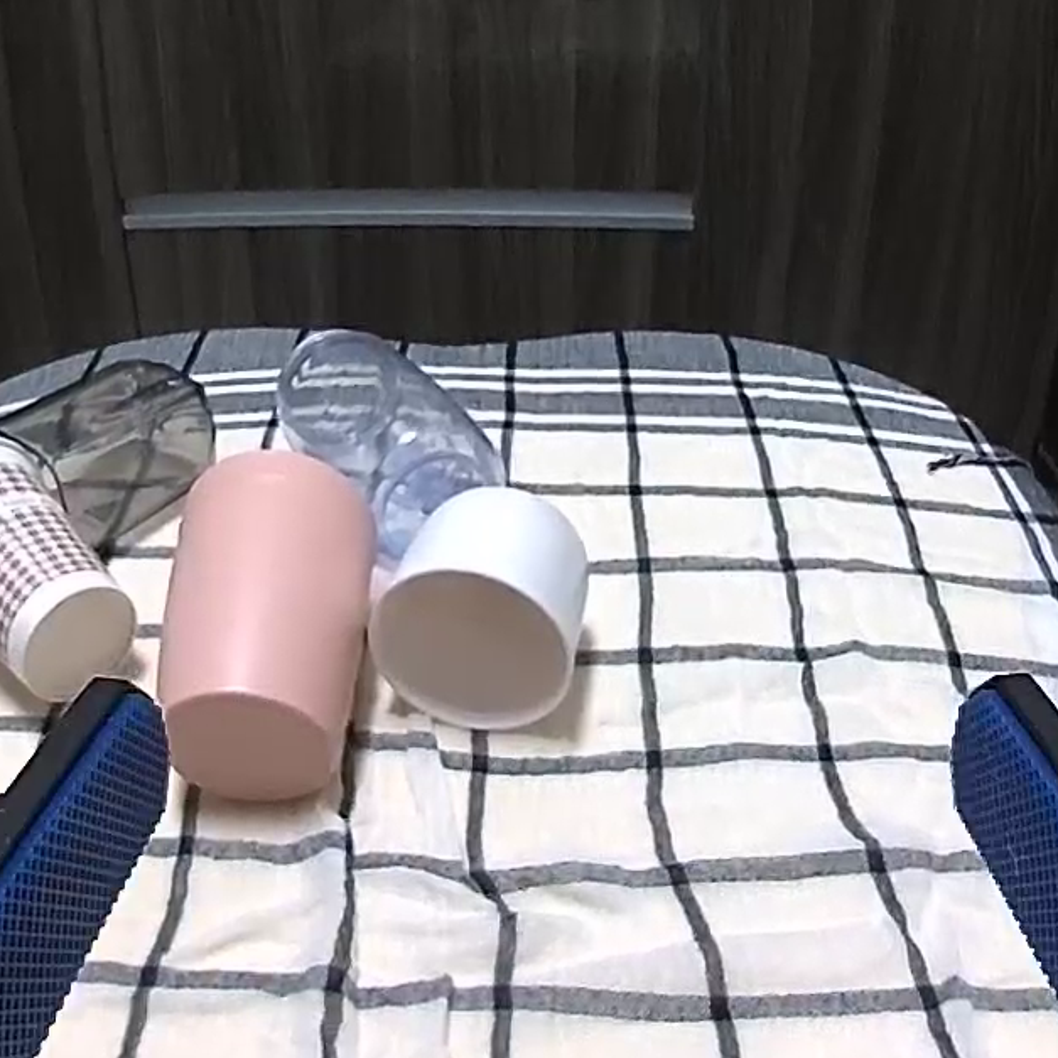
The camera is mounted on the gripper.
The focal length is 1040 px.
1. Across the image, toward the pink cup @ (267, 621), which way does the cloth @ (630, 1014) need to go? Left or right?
left
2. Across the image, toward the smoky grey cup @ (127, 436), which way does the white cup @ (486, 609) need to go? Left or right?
left
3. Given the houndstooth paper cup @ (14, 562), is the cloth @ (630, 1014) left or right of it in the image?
right
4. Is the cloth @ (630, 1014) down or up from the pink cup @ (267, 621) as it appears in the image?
down
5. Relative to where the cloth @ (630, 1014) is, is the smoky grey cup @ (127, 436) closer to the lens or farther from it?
farther
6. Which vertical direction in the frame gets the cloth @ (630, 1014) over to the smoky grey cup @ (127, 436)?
up
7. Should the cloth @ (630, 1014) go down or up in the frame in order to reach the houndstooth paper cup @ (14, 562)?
up
